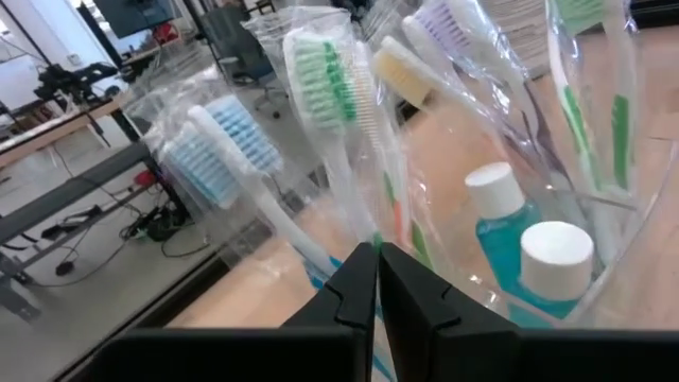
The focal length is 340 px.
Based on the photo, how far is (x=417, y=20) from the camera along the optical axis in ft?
0.452

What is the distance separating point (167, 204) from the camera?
8.031ft

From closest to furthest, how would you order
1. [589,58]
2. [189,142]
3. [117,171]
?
[189,142], [589,58], [117,171]

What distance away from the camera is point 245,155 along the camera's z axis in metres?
0.108

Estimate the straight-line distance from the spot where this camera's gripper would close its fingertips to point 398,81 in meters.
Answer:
0.070

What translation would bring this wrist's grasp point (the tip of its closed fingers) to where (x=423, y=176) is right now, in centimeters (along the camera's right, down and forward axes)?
(7.3, -3.7, 24.0)

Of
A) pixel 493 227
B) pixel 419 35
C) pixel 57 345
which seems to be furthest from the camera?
pixel 57 345

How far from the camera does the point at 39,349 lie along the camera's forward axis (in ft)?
5.634

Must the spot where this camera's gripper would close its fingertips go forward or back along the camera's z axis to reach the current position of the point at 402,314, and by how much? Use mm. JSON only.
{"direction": "back", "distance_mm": 31}

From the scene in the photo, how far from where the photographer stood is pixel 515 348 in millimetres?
36

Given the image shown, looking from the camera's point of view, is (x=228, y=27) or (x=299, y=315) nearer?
(x=299, y=315)

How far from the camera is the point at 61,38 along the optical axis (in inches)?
143.53

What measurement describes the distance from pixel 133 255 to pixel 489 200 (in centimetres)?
250.6

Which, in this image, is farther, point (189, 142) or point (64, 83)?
point (64, 83)

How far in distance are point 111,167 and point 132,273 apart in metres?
0.660

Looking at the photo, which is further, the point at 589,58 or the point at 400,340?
the point at 589,58

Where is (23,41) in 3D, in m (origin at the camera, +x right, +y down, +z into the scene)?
(-3.290, -1.576, 3.526)

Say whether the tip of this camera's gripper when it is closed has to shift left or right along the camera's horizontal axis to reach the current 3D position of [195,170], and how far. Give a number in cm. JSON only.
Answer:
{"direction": "left", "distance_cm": 5.6}

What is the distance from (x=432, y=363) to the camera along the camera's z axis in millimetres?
61

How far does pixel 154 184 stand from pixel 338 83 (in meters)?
2.575

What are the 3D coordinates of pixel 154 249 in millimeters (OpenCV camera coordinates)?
(-1184, 349, 2153)

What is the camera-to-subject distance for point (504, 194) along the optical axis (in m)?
0.159

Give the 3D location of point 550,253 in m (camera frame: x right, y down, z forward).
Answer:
(0.072, 0.020, 0.118)

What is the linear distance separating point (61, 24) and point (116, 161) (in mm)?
2692

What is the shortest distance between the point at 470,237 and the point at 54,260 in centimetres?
317.3

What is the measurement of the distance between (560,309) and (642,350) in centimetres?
10.1

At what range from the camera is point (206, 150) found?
10.8 centimetres
